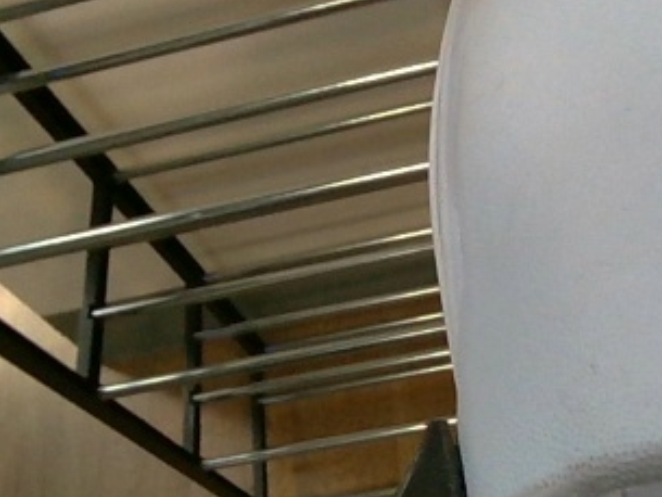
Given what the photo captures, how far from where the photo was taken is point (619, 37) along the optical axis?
0.09 m

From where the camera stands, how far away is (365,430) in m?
0.80

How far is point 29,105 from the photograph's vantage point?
49.6 centimetres

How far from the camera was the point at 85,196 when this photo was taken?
58.7 cm

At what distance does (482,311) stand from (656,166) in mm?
22

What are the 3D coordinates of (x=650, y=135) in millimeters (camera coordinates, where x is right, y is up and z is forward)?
(29, 10, 77)

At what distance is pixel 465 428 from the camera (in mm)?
82

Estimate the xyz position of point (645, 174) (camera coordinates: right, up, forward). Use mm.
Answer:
(28, 7, 75)

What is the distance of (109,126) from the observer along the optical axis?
21.26 inches

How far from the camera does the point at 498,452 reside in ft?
0.25

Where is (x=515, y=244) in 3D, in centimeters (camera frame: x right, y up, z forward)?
(1.8, 0.0, 8.3)

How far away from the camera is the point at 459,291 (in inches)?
3.64

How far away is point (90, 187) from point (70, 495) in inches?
17.08

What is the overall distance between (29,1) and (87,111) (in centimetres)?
9.7

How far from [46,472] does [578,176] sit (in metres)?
0.91

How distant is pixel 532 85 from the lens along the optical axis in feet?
0.30
